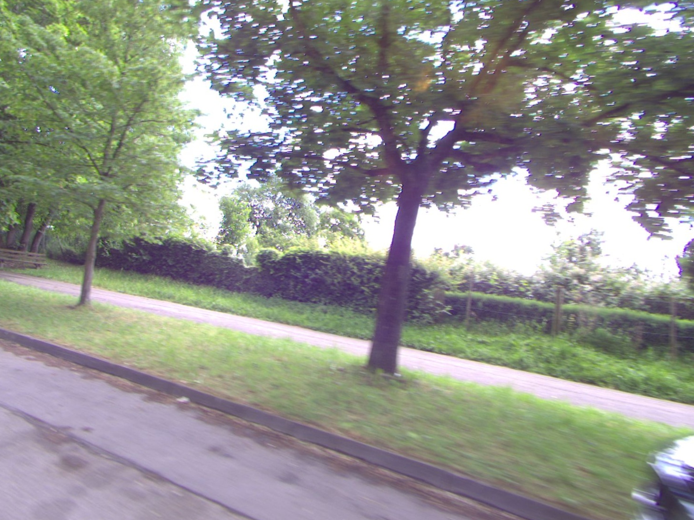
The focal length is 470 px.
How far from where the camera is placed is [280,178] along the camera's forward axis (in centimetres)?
760

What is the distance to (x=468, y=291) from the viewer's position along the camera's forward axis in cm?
1647

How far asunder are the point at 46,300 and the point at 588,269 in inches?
581

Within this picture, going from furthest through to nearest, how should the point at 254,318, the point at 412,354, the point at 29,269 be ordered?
the point at 29,269 > the point at 254,318 > the point at 412,354

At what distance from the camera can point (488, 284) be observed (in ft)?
50.8

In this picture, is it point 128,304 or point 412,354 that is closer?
point 412,354

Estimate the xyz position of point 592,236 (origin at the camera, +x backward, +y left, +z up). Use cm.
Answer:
(-1610, -820, 76)

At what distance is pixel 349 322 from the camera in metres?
14.4

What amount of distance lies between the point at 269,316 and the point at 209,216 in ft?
59.6

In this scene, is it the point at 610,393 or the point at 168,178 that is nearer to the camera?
the point at 168,178

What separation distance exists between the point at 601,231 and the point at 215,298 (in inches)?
532

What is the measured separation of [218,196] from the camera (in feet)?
24.5

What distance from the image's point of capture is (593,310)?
1221 centimetres

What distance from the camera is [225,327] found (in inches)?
392

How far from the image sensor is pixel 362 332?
1357cm

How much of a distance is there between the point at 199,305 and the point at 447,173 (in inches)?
462

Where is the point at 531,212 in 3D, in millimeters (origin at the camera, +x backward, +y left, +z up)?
(-9037, -3474, 868)

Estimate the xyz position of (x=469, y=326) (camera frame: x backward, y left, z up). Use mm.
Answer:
(-13553, -3511, -1846)

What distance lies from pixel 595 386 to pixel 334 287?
821cm

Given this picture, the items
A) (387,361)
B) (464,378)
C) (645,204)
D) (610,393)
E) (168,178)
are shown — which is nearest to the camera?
(387,361)

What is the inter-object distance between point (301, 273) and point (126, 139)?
848 cm

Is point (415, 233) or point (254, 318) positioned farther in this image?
point (254, 318)

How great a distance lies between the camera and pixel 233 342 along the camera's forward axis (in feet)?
26.0
